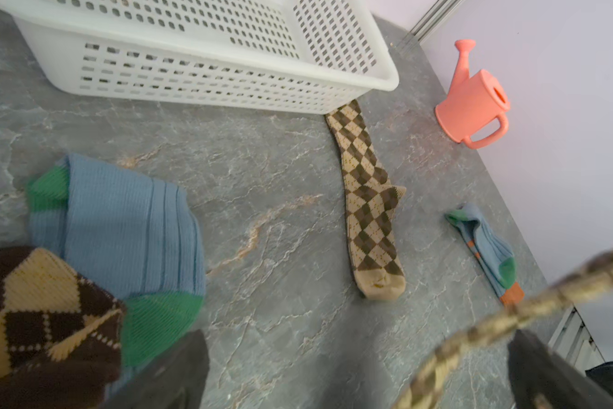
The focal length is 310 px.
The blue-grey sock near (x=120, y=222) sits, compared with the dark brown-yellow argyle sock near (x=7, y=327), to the right in the photo.
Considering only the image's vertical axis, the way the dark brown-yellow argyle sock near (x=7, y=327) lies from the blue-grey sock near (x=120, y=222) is down.
